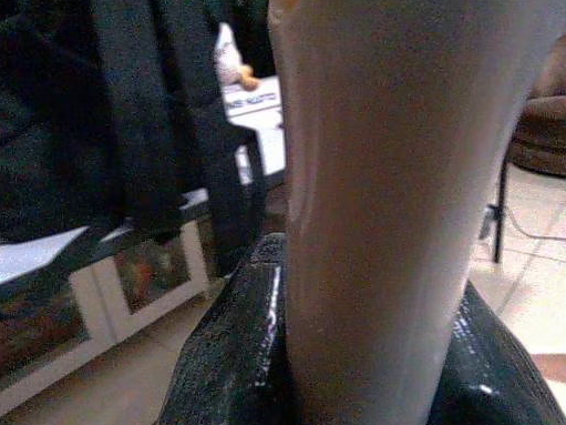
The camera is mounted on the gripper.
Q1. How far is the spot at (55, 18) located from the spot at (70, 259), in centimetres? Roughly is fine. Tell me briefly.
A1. The Euclidean distance from the spot at (55, 18) to the spot at (70, 259) measures 21 centimetres.

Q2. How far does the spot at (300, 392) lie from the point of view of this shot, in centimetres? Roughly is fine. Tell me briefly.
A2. From the lens, the spot at (300, 392) is about 6 centimetres away.

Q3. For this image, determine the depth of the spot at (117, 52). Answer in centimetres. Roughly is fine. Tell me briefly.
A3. The camera is separated from the spot at (117, 52) by 37 centimetres.

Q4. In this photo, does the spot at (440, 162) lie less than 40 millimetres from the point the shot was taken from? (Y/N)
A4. N

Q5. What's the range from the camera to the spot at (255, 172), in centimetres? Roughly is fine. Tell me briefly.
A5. From the viewpoint of this photo, the spot at (255, 172) is 55 centimetres away.

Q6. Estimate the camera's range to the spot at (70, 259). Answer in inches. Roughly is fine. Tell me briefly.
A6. The spot at (70, 259) lies at roughly 17 inches from the camera.

